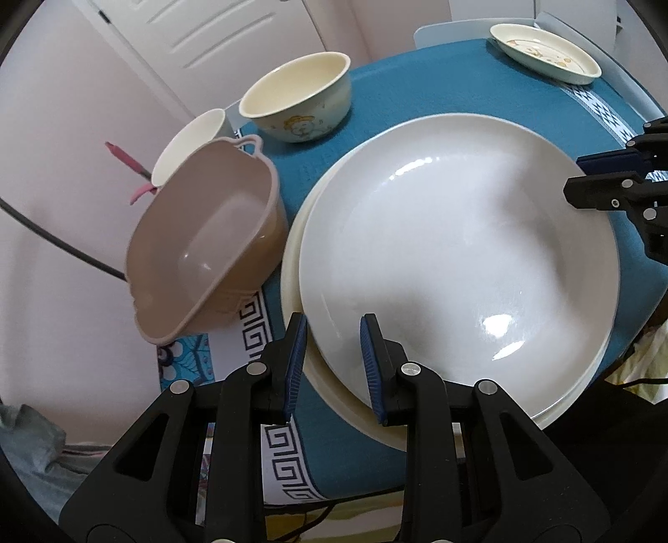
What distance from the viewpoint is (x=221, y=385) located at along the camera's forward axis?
0.07m

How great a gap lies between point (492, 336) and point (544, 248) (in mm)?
71

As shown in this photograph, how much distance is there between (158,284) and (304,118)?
201mm

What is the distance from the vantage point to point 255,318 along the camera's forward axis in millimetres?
178

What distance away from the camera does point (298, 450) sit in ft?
0.43

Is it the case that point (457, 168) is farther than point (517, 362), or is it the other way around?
point (457, 168)

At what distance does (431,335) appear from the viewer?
13.3 centimetres

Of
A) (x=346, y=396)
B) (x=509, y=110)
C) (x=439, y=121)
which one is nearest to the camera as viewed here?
(x=346, y=396)

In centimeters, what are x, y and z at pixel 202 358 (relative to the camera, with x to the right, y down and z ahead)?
(-10.6, 7.9, 17.7)

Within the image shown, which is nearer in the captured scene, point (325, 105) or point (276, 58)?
point (325, 105)

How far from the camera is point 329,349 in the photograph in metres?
0.12

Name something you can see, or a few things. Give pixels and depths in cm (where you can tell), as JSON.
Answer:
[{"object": "cream bowl", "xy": [297, 96]}, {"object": "large white plate", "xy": [455, 258], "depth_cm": 14.5}, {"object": "cream plate", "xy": [294, 258]}, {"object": "tan handled bowl", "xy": [204, 242], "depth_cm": 22.9}]

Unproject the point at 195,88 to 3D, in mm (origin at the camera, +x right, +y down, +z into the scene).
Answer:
(-706, -882, 948)

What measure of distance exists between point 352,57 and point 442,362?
1.41 meters

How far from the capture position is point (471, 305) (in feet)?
0.44

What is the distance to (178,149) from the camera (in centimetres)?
27.8

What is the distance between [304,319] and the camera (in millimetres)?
113

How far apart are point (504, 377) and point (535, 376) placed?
20mm
